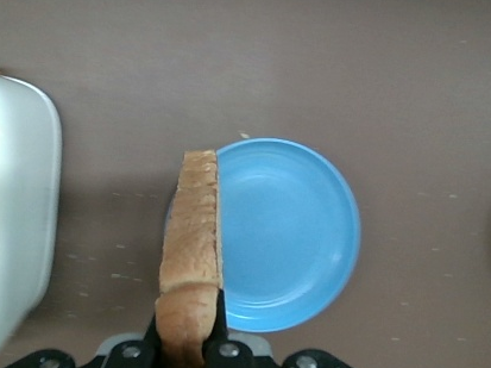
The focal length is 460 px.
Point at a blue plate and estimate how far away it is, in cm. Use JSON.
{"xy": [312, 231], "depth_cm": 49.0}
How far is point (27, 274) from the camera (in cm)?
37.1
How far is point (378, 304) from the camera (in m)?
0.513
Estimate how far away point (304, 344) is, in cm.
50.3
